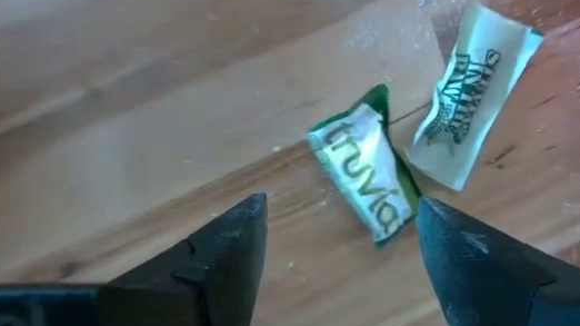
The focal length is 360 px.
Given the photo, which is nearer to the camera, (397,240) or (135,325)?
(135,325)

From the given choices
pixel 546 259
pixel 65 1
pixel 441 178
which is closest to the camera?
pixel 546 259

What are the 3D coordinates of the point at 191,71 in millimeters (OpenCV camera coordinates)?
(-31, -29, 117)

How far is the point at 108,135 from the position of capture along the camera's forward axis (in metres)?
0.12

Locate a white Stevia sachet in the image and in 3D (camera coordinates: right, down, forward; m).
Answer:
(468, 110), at (0.063, -0.019, 0.123)

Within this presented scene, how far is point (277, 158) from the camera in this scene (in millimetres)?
126

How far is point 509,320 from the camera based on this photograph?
2.45 inches

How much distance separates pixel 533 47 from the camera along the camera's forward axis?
0.12 metres

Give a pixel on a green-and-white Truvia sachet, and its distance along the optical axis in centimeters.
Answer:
(367, 176), 12.0 centimeters

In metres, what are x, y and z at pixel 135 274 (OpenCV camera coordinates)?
(-0.027, 0.019, 0.064)

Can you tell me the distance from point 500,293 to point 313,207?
2.90 inches

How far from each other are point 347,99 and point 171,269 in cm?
8.1

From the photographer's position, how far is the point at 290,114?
0.12 meters

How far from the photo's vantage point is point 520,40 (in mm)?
119

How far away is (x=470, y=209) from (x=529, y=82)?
52 millimetres

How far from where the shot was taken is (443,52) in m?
0.12

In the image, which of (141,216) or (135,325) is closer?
(135,325)

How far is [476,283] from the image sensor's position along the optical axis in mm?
72

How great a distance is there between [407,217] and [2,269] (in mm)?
140
